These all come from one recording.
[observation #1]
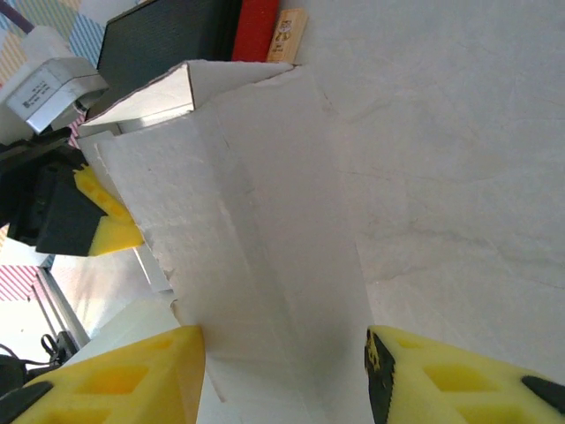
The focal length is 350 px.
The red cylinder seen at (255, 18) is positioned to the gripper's left.
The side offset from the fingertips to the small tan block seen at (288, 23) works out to 0.3in to the right.
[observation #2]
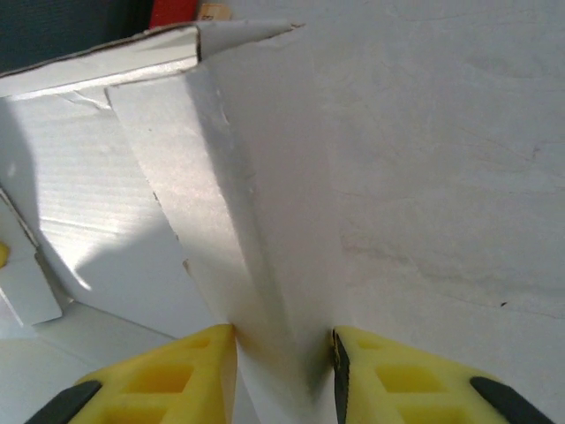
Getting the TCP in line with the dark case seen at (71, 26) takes 8.3in to the left and 3.5in up.
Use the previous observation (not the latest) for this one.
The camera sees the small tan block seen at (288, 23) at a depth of 14.4in.
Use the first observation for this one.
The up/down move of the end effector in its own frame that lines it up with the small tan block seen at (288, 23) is 3.6in up.
